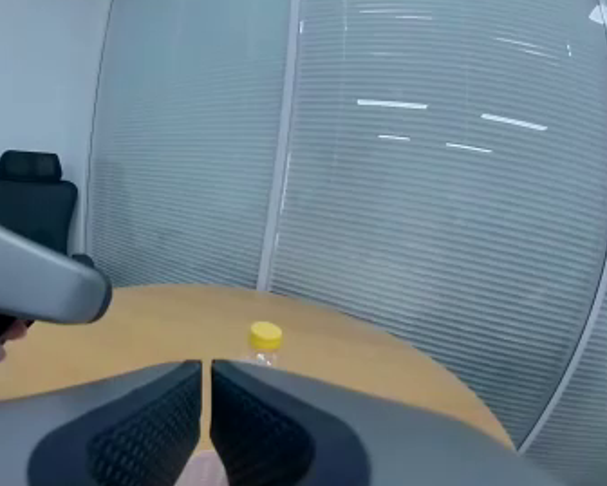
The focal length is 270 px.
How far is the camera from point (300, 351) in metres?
0.635

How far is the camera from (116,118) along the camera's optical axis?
105.5cm

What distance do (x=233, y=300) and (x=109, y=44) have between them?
1.522 meters

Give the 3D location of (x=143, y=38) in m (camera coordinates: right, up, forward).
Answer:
(-0.699, 1.010, 0.954)

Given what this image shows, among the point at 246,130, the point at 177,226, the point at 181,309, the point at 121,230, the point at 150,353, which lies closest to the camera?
the point at 150,353

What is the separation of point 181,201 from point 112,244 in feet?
1.742

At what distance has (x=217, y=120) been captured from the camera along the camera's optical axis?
0.939 metres

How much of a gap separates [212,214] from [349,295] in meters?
0.572

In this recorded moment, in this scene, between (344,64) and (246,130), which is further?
(246,130)

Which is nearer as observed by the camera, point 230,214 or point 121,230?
point 230,214

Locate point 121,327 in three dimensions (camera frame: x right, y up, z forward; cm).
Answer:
(-38.8, -20.3, 50.4)

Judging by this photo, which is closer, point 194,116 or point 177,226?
point 194,116

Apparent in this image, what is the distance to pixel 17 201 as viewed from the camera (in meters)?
0.846

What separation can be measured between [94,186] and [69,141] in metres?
0.341

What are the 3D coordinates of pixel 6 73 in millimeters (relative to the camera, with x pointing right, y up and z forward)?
(-1391, 868, 657)

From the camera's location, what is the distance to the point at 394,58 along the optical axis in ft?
2.572

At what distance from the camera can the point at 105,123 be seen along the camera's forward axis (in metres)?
1.081

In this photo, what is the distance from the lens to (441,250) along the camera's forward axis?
844mm

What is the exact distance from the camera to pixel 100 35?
1.000 m

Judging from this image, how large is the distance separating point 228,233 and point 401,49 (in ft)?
2.819

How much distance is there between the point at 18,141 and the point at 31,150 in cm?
8.7

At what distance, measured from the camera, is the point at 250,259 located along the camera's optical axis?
0.989 metres

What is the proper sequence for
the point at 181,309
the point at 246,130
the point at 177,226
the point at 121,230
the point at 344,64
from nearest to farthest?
the point at 181,309 → the point at 344,64 → the point at 246,130 → the point at 177,226 → the point at 121,230
